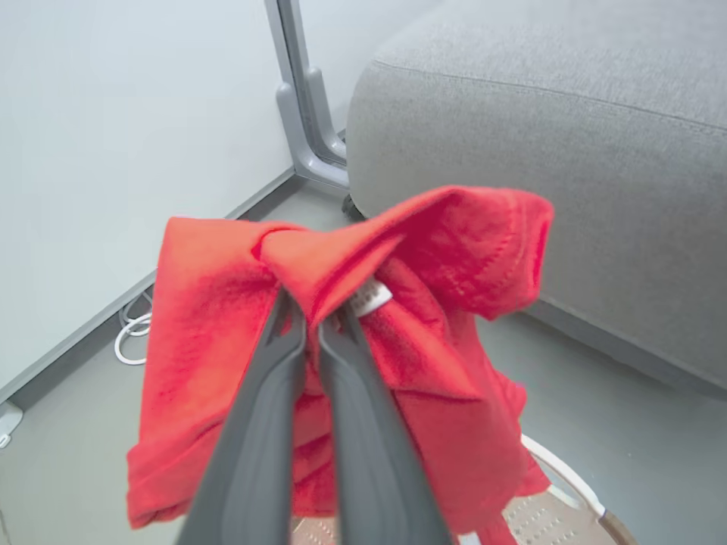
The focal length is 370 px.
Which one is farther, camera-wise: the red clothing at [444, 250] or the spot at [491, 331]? the spot at [491, 331]
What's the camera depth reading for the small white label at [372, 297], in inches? about 3.6 in
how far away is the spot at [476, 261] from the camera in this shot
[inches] about 3.7 in
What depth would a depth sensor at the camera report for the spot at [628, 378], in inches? about 19.5 in
